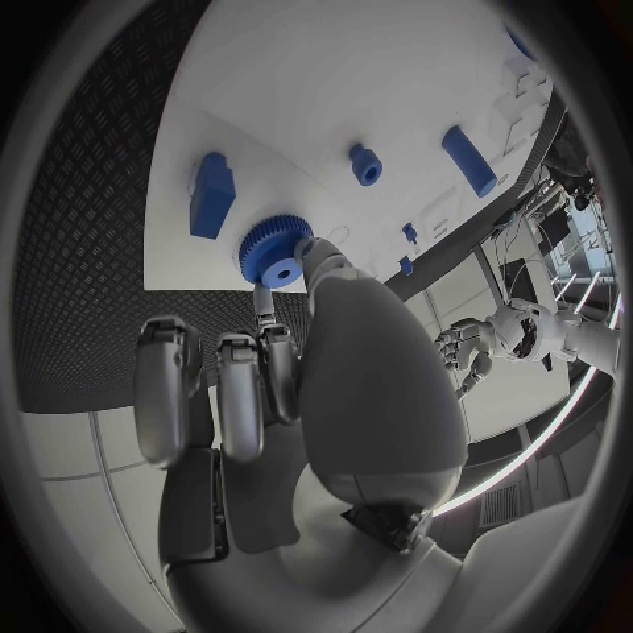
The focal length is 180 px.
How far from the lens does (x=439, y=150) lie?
0.322 feet

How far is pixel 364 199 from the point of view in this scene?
12.9cm

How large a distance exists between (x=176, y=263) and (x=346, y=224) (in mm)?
140

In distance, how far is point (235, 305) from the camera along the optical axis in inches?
7.49

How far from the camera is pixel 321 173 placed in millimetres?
95

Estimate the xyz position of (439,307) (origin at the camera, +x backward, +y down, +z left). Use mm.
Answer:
(-1220, -59, -1030)

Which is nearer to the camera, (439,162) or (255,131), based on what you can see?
(255,131)

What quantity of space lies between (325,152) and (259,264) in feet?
0.239

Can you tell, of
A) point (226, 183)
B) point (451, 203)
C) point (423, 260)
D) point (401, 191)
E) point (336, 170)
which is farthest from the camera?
point (423, 260)

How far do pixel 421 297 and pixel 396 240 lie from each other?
53.18 inches

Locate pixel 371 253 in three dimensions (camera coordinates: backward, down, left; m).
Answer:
(-0.223, -0.067, -0.078)

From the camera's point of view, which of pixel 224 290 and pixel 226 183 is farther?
pixel 224 290

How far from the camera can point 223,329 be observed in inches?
9.05

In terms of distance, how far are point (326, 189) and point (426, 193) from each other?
12.3 cm

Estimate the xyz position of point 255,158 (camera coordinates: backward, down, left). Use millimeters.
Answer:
(-72, -63, 28)

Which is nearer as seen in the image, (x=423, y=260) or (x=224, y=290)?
(x=224, y=290)

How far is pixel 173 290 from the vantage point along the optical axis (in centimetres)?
12.4

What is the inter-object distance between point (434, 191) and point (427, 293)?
140.1 cm

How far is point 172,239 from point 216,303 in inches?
3.59

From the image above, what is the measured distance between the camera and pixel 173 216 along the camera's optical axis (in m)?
0.074

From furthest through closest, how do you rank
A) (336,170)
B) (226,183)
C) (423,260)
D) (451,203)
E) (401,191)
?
(423,260) > (451,203) > (401,191) > (336,170) > (226,183)

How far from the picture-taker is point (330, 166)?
92 millimetres

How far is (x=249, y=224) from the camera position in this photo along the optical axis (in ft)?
0.350
